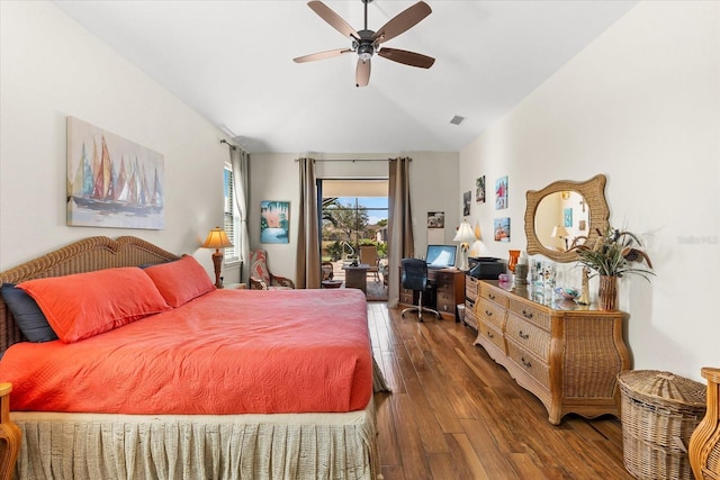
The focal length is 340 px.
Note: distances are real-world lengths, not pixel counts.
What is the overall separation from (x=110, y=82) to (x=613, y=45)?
3.92 metres

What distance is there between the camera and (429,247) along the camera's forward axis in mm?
6148

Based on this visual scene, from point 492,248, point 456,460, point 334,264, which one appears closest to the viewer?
point 456,460

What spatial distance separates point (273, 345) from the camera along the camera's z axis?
182cm

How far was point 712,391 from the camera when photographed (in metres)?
1.47

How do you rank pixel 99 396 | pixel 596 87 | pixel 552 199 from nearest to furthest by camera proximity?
pixel 99 396, pixel 596 87, pixel 552 199

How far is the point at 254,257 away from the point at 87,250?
3.52 m

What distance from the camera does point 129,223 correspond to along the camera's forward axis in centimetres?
302

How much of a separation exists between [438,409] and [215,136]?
4433 millimetres

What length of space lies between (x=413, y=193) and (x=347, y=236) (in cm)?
240

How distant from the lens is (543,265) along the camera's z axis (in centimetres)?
348

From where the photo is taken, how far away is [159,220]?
345cm

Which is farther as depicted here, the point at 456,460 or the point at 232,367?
the point at 456,460

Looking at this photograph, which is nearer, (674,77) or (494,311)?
(674,77)

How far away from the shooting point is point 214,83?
384 centimetres

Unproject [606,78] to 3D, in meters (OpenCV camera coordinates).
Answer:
(1.86, -1.22, 2.60)

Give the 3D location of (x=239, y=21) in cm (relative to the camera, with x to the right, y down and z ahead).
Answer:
(-107, -193, 305)

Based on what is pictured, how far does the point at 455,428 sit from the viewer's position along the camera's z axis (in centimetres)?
231

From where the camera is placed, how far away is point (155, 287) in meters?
2.77

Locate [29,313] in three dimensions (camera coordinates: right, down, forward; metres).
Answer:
(-1.85, 0.41, 1.94)

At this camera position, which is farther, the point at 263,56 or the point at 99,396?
the point at 263,56

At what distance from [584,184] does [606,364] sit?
1.40 meters

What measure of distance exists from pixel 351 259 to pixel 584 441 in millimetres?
6158
